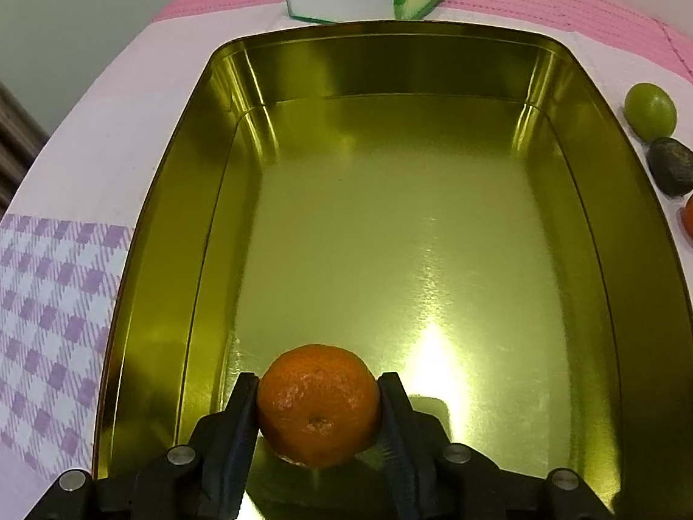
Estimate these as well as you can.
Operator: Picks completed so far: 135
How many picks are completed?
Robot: So far, 135 picks have been completed.
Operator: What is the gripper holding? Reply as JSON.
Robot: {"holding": "orange citrus fruit"}
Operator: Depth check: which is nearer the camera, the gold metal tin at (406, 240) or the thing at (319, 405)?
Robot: the thing at (319, 405)
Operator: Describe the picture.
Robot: A black gripper holds an orange citrus fruit over a shiny gold tray on a table, with a few other round items off to the right.
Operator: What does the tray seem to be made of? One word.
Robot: Metal
